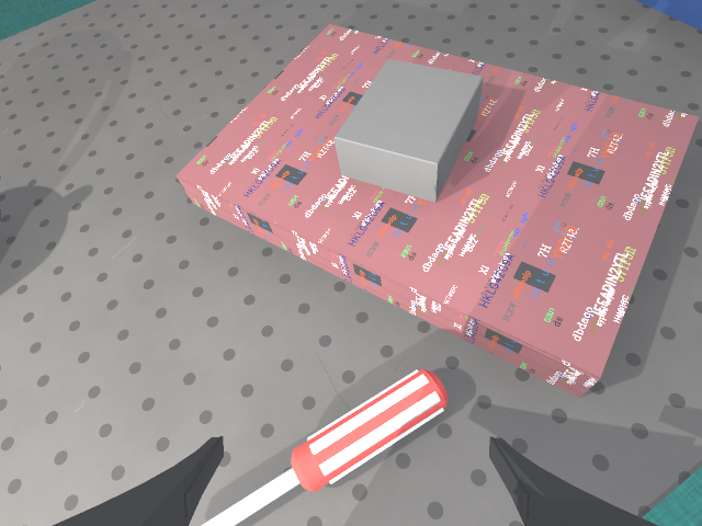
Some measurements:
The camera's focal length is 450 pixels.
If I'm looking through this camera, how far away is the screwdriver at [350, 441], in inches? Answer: 7.3 inches
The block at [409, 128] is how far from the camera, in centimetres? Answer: 22.4 centimetres
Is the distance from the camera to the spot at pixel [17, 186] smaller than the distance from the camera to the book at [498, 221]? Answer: no
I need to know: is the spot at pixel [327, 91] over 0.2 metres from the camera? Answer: yes
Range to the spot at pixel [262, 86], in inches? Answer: 13.6 inches
